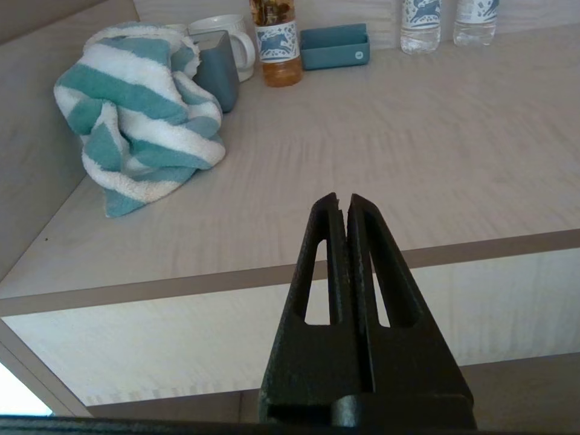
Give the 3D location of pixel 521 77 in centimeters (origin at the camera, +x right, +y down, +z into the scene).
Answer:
(31.4, -19.0, 51.8)

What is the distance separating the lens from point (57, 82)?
410 millimetres

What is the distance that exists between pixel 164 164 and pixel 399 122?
0.27 m

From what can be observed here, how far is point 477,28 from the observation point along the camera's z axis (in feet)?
2.02

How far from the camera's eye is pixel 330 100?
0.54 m

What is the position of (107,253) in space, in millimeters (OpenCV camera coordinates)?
(-158, 31, 346)

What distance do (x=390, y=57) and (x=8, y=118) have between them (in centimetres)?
53.8

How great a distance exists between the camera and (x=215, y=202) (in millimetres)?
383

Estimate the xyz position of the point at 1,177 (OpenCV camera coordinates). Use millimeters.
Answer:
(-248, -34, 348)

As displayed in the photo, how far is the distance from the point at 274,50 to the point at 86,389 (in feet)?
1.59

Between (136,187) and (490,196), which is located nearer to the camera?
(490,196)

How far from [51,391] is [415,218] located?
376mm

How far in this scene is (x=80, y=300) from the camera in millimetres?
316

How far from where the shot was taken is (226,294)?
0.31 metres

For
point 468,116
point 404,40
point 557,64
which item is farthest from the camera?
point 404,40

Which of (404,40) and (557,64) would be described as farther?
(404,40)

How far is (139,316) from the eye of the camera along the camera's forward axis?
322 mm

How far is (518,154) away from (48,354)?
0.47 meters

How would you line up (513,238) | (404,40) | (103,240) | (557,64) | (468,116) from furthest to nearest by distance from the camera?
1. (404,40)
2. (557,64)
3. (468,116)
4. (103,240)
5. (513,238)

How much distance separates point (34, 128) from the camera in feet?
1.29

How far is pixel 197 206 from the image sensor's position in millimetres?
382

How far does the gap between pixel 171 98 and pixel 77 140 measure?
138 mm

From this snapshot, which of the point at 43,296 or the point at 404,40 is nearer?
the point at 43,296
